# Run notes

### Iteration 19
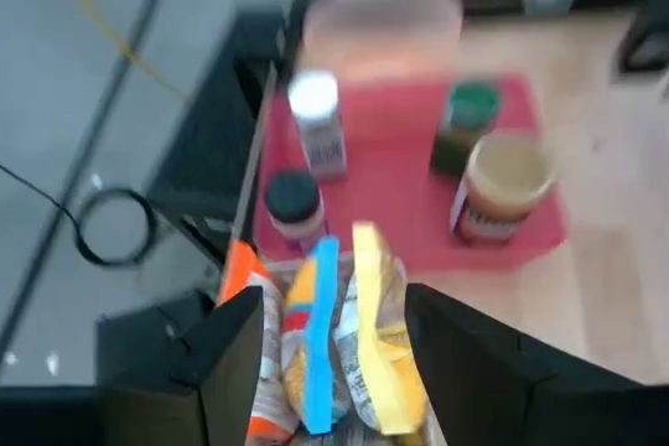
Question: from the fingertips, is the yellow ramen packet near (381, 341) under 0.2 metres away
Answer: yep


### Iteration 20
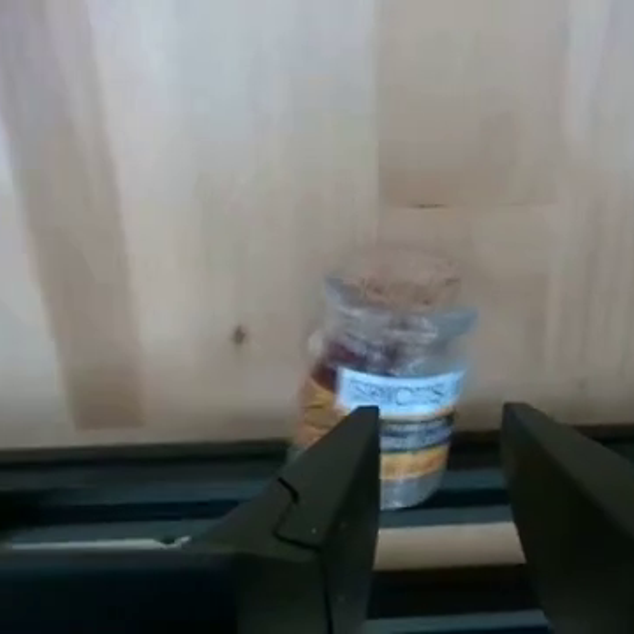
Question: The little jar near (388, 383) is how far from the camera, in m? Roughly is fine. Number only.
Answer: 0.13

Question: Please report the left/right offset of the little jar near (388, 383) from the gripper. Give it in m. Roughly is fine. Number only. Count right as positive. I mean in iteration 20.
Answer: -0.01

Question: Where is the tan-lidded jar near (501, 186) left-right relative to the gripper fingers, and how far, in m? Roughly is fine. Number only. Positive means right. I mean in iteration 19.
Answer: 0.14

